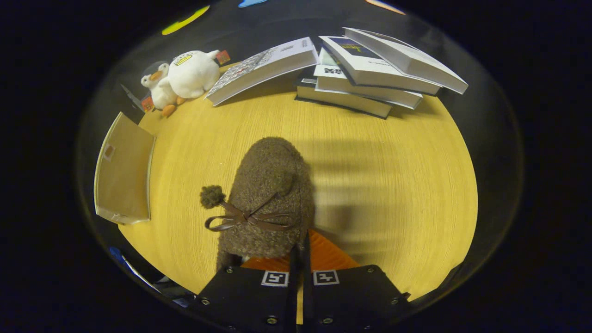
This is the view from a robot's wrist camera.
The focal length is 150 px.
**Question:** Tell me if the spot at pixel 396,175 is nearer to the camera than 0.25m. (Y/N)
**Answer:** Y

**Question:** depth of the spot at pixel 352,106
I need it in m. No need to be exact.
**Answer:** 0.23m

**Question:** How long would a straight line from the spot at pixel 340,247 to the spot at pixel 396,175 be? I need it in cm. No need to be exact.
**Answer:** 14cm

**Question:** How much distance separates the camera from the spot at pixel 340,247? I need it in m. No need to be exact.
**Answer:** 0.17m

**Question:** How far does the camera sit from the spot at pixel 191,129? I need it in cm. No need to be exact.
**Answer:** 27cm

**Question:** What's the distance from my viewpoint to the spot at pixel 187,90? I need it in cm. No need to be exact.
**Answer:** 27cm

